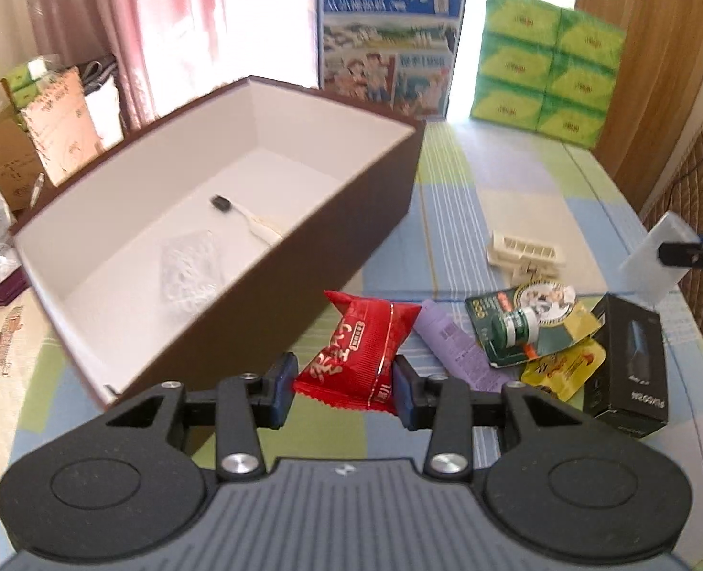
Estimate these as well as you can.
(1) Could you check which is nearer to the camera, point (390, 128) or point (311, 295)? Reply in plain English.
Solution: Point (311, 295) is the nearer one.
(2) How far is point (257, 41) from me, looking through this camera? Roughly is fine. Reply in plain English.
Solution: It's roughly 47 inches from the lens.
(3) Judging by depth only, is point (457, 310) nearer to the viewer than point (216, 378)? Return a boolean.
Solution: False
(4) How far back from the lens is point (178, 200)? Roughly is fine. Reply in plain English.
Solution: It's about 15 inches away.
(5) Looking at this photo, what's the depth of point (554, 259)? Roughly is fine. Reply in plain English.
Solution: 13 inches from the camera.
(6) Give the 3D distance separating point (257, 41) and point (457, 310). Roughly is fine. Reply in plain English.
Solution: Approximately 57 inches.
